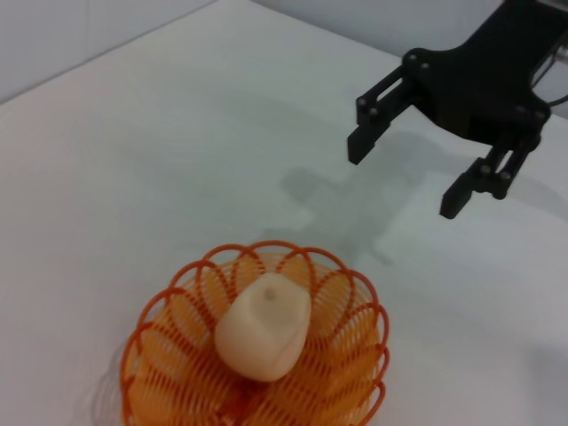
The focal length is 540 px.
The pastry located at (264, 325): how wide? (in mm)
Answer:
I'd say 49 mm.
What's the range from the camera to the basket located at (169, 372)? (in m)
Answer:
The basket located at (169, 372) sits about 0.303 m away.
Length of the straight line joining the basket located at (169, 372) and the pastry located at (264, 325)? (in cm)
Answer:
5.8 cm or so.
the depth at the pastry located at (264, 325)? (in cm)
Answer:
Somewhere near 30.8 cm.
